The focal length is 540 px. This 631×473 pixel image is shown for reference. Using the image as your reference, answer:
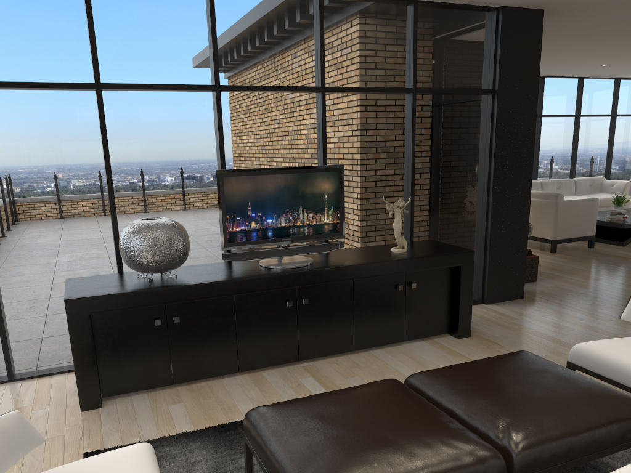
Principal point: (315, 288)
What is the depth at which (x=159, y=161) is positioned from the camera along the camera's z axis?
4.04 m

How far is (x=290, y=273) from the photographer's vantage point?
3.80 metres

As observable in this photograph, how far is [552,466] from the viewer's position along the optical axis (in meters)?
2.18

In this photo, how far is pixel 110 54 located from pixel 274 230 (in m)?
1.65

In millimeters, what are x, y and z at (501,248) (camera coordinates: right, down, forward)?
(1844, -397, 5382)

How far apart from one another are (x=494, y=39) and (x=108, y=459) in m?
4.69

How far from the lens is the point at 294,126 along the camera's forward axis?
438 centimetres

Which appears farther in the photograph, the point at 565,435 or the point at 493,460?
the point at 565,435

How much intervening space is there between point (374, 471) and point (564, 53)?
24.7ft

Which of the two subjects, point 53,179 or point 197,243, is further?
point 197,243

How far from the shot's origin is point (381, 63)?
4.56 meters

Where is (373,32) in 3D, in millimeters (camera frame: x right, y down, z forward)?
(479, -2107, 4470)

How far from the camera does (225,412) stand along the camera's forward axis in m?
3.39

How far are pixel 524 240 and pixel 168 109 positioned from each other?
142 inches

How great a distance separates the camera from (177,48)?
12.9 ft

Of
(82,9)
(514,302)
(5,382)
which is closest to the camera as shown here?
(82,9)

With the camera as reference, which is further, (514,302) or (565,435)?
(514,302)

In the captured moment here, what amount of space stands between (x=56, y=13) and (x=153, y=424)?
2746 millimetres

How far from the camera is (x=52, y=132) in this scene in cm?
372

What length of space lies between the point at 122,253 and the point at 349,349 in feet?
5.95

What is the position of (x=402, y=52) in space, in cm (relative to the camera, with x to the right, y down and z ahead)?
(74, -200, 461)

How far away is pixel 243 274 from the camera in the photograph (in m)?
3.76

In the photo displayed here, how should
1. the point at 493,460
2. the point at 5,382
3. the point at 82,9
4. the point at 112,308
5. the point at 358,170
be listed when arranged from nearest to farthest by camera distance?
the point at 493,460
the point at 112,308
the point at 82,9
the point at 5,382
the point at 358,170
